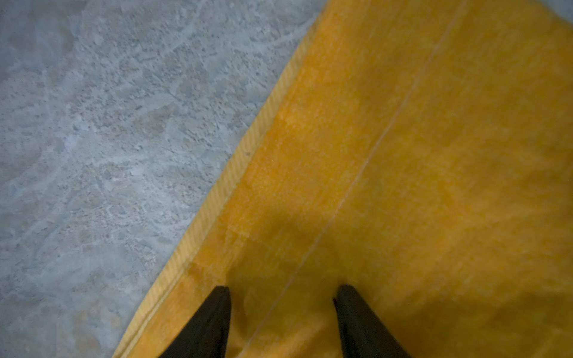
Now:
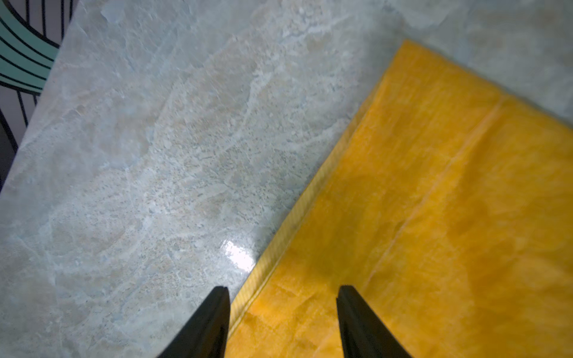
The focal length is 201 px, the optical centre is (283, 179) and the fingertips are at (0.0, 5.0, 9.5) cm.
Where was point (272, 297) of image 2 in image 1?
[221, 243]
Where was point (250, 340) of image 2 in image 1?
[195, 296]
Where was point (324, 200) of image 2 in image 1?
[284, 116]
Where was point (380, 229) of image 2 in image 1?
[351, 148]
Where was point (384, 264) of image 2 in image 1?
[355, 191]
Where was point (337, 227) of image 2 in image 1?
[300, 149]
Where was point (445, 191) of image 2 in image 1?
[429, 94]
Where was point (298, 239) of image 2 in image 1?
[253, 168]
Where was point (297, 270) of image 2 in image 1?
[252, 208]
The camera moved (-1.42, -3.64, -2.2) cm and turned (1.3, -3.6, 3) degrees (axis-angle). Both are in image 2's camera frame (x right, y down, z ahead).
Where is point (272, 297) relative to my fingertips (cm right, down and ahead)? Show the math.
Match in image 1: (221, 243)
Lens distortion: small
Corrected for the turn = (221, 243) rotated by (-1.3, 3.6, -3) degrees = (238, 250)
Parallax in y = 250 - 297 = -47 px
Pixels from centre = 250 - 179 = 71 px
Depth = (focal length * move down - pixels from centre * move ahead) / parallax = (201 * (-3.64) - 71 * (-2.2)) / (-47) = (-731.64 - (-156.2)) / (-47) = -575.44 / (-47) = 12.2 cm
Right of the camera ≈ -0.7 cm
Down from the camera ≈ 6.7 cm
From the fingertips = (right, down, depth) - fingertips = (-0.7, 6.7, 12.2) - (0.0, 5.0, 9.5) = (-0.7, 1.7, 2.7) cm
Is that point where the fingertips would close? no
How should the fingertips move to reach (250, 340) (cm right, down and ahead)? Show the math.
Match in image 1: (195, 296)
Lens distortion: small, but non-square pixels can throw off triangulation
Depth by eye ≈ 12.4 cm
Right of the camera ≈ -2.0 cm
Down from the camera ≈ 9.3 cm
From the fingertips = (right, down, depth) - fingertips = (-2.0, 9.3, 12.4) - (0.0, 5.0, 9.5) = (-2.0, 4.3, 2.9) cm
Is that point where the fingertips would close? no
